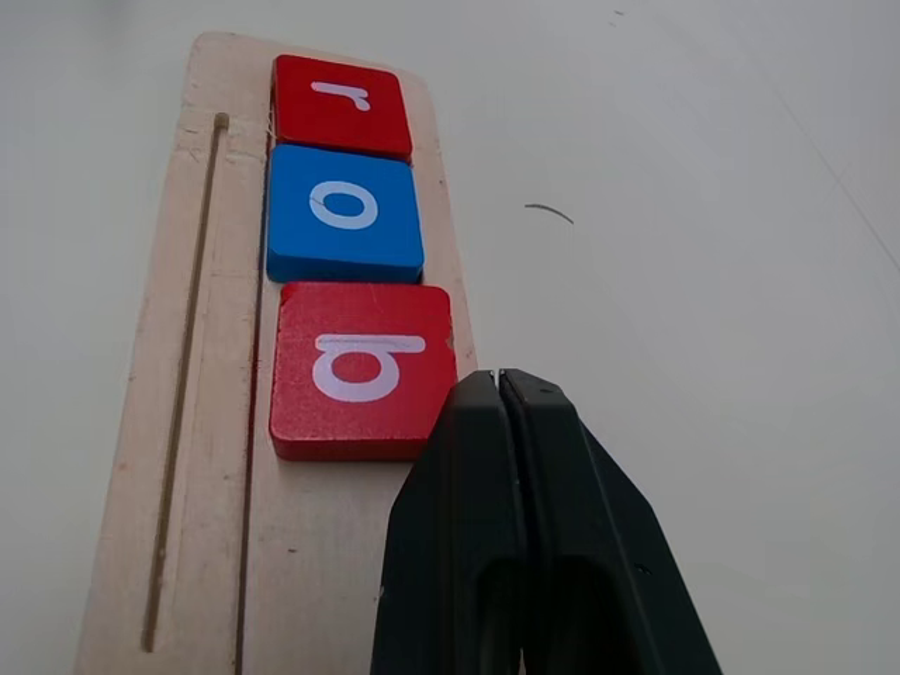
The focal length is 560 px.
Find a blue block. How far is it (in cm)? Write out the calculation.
Location: (342, 210)
Edge pixels: (269, 213), (416, 213)
Size in pixels = 416 − 269 = 147 px
Actual size ≈ 2.8 cm
Distance from the camera = focal length × actual size / size in pixels = 560 × 2.8 / 147 = 10.7 cm
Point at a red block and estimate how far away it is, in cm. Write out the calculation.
Location: (363, 380)
Edge pixels: (274, 371), (454, 371)
Size in pixels = 454 − 274 = 180 px
Actual size ≈ 3.1 cm
Distance from the camera = focal length × actual size / size in pixels = 560 × 3.1 / 180 = 9.6 cm
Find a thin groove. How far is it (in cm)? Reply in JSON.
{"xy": [220, 125], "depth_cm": 11.9}
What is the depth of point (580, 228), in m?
0.145
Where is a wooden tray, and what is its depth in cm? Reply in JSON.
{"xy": [239, 561], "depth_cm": 8.3}
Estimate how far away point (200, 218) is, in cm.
10.5
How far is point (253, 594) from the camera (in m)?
0.081
